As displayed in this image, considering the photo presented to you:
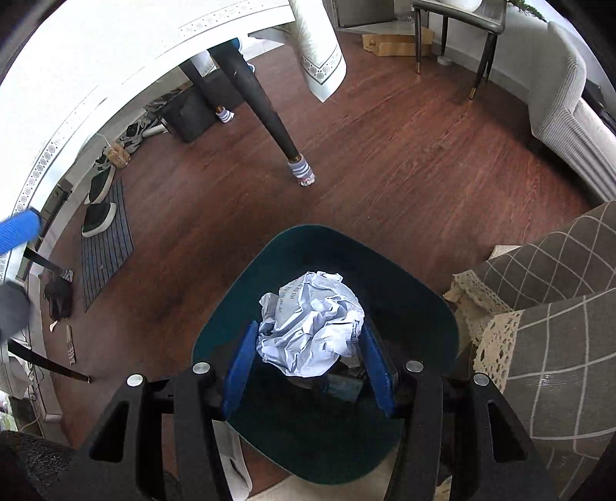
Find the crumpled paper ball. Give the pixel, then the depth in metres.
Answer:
[312, 324], 0.105 metres

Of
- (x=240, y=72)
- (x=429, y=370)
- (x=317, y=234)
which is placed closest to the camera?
(x=429, y=370)

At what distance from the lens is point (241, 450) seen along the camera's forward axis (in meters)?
0.383

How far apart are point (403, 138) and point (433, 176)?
0.171m

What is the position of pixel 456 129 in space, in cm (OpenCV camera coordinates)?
(52.8, -46.4, 62.3)

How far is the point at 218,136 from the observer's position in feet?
2.594

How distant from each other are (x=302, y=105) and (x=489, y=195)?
2.400ft

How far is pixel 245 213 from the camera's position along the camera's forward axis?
0.622 m

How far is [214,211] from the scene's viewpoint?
646mm

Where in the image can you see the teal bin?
(408, 277)

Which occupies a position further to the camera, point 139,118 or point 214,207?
point 139,118

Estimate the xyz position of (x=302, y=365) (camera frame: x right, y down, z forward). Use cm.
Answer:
(-0.3, 5.1, 10.5)

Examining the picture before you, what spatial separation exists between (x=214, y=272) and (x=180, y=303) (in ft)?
0.428

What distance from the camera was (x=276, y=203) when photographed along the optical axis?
0.616 m

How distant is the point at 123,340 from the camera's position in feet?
1.817

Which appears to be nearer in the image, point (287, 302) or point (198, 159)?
point (287, 302)

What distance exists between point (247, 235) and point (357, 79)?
85.3 cm

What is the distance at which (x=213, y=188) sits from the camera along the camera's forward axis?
26.89 inches

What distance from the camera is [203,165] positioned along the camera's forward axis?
738 millimetres
